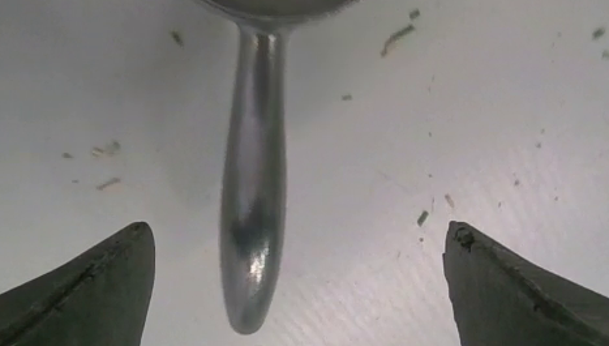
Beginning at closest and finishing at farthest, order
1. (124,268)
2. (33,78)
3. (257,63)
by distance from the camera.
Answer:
(124,268)
(257,63)
(33,78)

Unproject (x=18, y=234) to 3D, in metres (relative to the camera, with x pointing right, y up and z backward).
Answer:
(-0.103, -0.022, -0.201)

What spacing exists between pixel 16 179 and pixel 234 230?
9.0 centimetres

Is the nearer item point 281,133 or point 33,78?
point 281,133

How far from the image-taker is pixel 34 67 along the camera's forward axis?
0.19 m

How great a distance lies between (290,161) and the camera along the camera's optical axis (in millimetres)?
205

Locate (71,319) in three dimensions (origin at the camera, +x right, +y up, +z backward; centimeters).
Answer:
(-4.0, -2.5, -9.5)

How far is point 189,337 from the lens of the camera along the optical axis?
8.60 inches

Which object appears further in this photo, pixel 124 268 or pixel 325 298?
pixel 325 298

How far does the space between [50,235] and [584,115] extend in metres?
0.20

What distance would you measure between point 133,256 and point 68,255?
0.09m

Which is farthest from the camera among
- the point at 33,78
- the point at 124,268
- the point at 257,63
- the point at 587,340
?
the point at 33,78

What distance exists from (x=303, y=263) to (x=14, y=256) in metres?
0.11

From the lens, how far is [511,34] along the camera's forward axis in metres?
0.20

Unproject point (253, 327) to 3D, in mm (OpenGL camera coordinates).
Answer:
(-16, -48, -175)

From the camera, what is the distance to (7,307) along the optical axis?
89mm

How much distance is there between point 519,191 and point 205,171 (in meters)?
0.12

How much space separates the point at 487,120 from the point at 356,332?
9.7 cm

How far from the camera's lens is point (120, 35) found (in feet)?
0.62

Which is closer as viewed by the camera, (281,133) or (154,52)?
(281,133)

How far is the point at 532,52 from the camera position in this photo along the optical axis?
0.674ft

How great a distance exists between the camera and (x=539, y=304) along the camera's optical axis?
0.09 metres

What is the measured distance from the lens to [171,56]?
19.2cm
